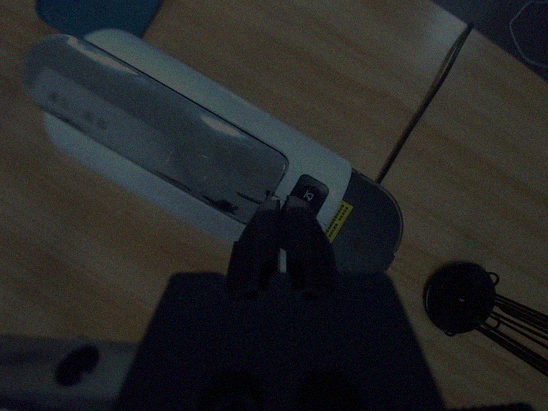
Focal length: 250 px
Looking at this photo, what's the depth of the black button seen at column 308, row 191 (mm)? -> 154mm
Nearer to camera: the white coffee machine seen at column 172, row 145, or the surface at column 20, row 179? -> the white coffee machine seen at column 172, row 145
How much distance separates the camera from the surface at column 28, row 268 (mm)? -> 372mm
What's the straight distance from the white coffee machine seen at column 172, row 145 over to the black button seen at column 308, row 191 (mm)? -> 85mm
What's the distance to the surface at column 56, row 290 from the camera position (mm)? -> 375mm
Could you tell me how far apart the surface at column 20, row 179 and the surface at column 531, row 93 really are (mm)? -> 775mm
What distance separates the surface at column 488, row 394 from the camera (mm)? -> 405mm
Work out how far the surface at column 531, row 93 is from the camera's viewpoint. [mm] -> 371mm
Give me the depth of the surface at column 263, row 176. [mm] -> 153mm
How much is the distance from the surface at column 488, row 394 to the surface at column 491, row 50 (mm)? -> 544mm
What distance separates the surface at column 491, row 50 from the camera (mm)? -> 366mm
